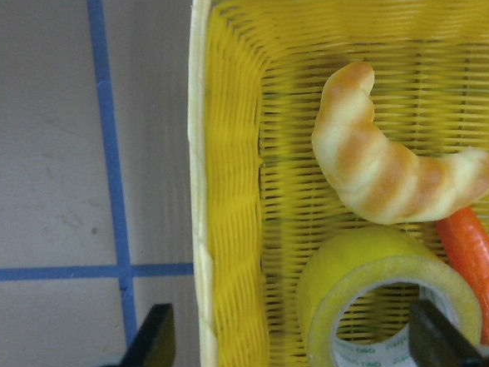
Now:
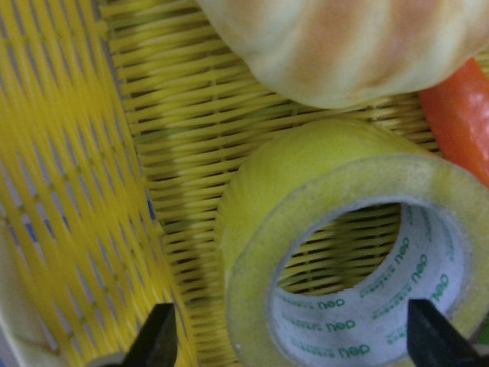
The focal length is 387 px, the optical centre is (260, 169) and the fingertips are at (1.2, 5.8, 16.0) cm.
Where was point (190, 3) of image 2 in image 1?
[308, 155]
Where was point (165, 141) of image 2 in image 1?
[279, 226]
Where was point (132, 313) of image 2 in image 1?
[245, 329]
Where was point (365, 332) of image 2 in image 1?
out of view
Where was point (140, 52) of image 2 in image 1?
[276, 175]
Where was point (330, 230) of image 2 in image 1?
[370, 299]
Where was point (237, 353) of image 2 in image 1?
[309, 361]
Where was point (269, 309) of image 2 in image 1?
[332, 336]
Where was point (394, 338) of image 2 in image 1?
out of view
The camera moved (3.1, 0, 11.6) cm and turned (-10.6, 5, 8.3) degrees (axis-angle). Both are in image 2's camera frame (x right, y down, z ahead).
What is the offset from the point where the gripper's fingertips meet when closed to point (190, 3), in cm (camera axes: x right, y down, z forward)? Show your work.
Same point in image 1: (308, 155)
Lens distortion: small
With the camera's turn undone = (308, 155) rotated by (10.6, -5, -8.3) degrees = (267, 78)
Shift in x = 267 - 190 = 77 px
Pixels from centre = 267 - 260 = 7 px
Depth = (focal length * move right - pixels from centre * move ahead) / shift = (387 * 3.1 - 7 * 11.6) / 77 = (1199.7 - 81.2) / 77 = 1118.5 / 77 = 14.5 cm
Right of the camera = (x - centre x) * depth / focal length = (190 - 260) * 14.5 / 387 = -2.6 cm
Down from the camera = (y - centre y) * depth / focal length = (3 - 169) * 14.5 / 387 = -6.2 cm
From the fingertips = (right, down, depth) - fingertips = (-2.6, -6.2, 14.5) - (1.2, 5.8, 16.0) = (-3.8, -12.0, -1.5) cm
Between the fingers? no
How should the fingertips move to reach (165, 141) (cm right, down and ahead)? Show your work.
Same point in image 1: (279, 226)
Lens distortion: small
With the camera's turn undone = (279, 226) rotated by (10.6, -5, -8.3) degrees = (248, 153)
Shift in x = 248 - 165 = 83 px
Pixels from centre = 248 - 260 = -12 px
Depth = (focal length * move right - pixels from centre * move ahead) / shift = (387 * 3.1 - (-12) * 11.6) / 83 = (1199.7 - (-139.2)) / 83 = 1338.9 / 83 = 16.1 cm
Right of the camera = (x - centre x) * depth / focal length = (165 - 260) * 16.1 / 387 = -4.0 cm
Down from the camera = (y - centre y) * depth / focal length = (141 - 169) * 16.1 / 387 = -1.2 cm
From the fingertips = (right, down, depth) - fingertips = (-4.0, -1.2, 16.1) - (1.2, 5.8, 16.0) = (-5.2, -7.0, 0.1) cm
Between the fingers? no
